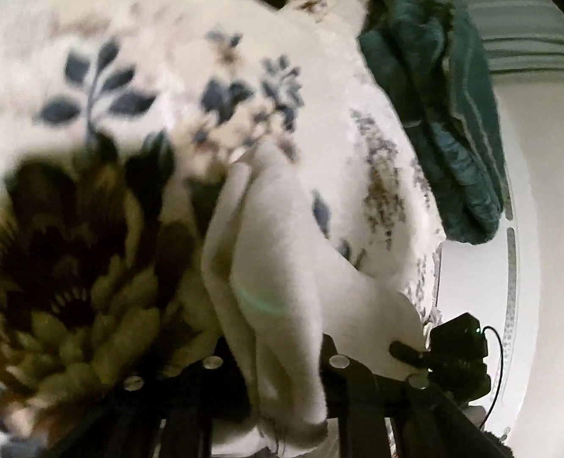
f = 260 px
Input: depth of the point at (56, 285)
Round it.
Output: around 9 centimetres
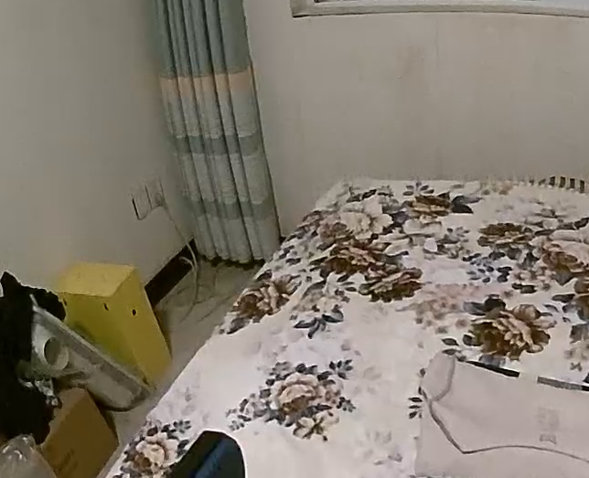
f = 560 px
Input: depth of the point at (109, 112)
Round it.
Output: around 197 centimetres
